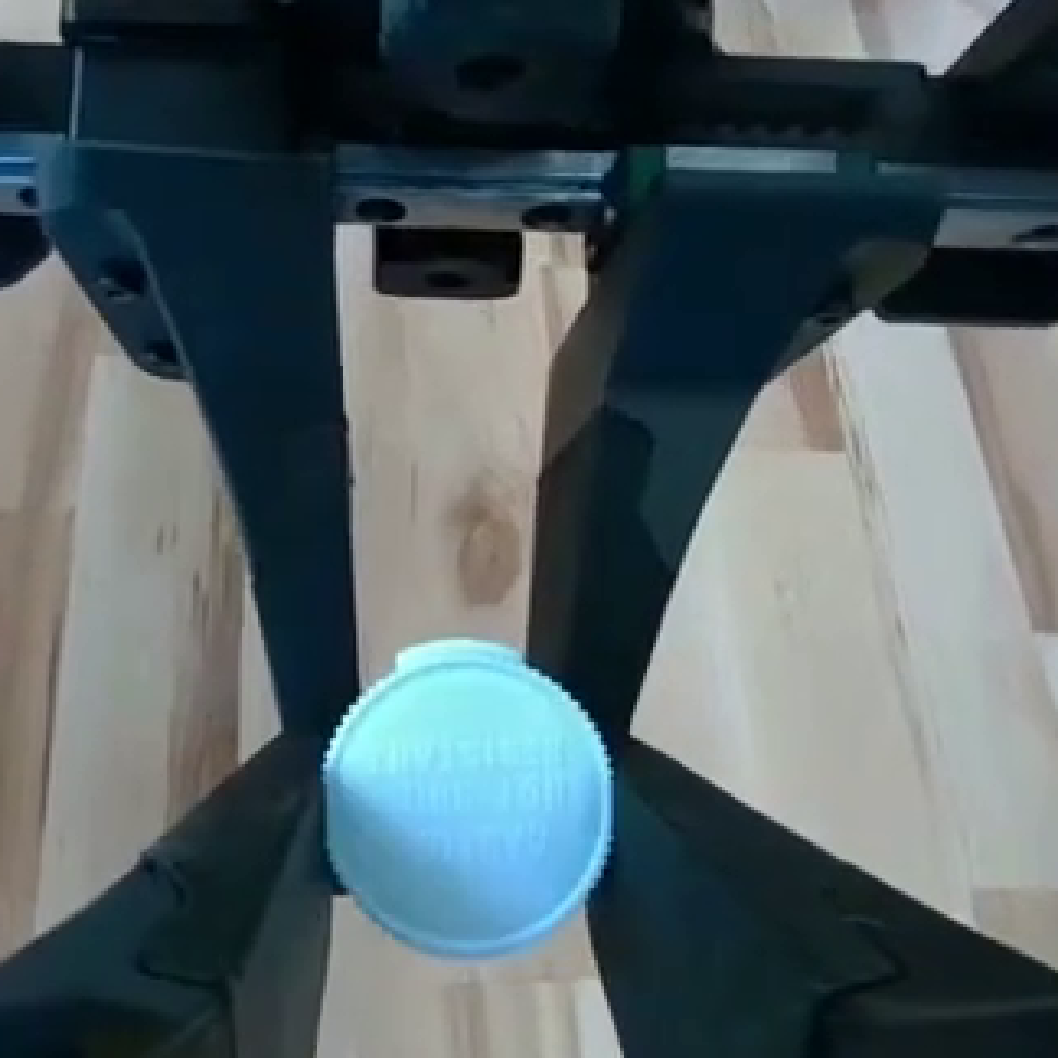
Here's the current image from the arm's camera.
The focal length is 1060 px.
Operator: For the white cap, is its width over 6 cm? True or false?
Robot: False.
